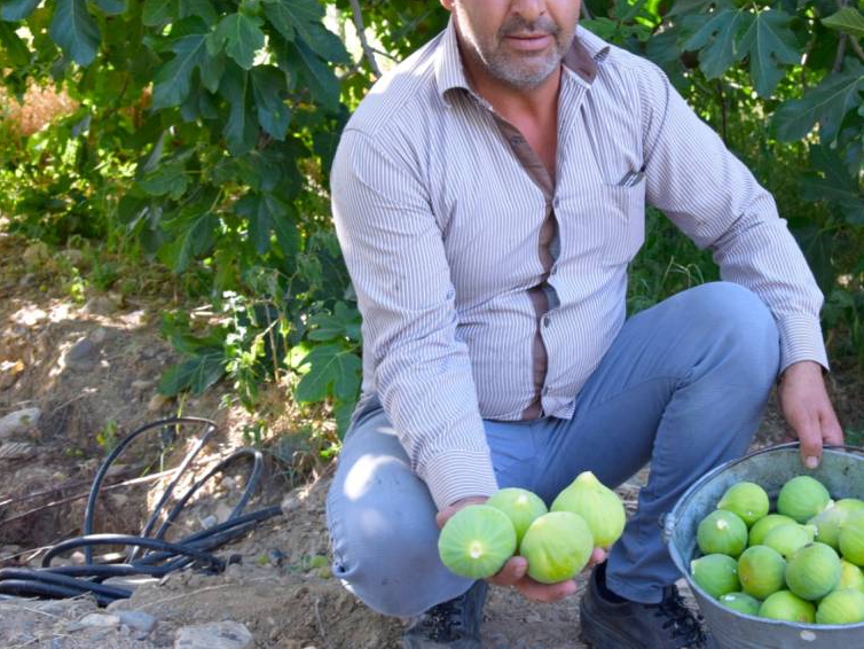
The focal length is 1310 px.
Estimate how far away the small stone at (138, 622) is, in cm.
286.1
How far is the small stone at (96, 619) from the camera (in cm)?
283.2
